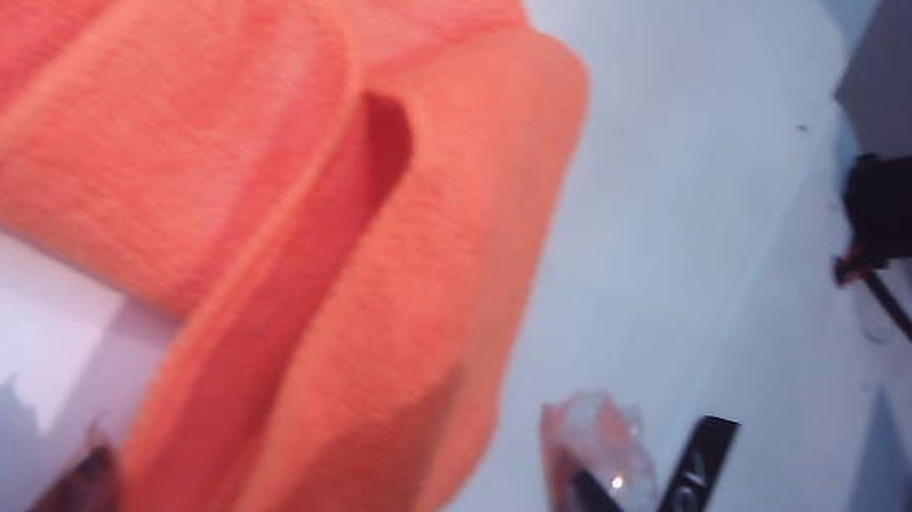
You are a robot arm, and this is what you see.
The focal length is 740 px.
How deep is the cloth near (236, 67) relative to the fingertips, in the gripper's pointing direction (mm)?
about 66 mm

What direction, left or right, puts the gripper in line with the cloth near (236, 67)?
left

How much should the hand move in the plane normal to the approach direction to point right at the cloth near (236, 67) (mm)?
left: 22 mm; up: 31 mm

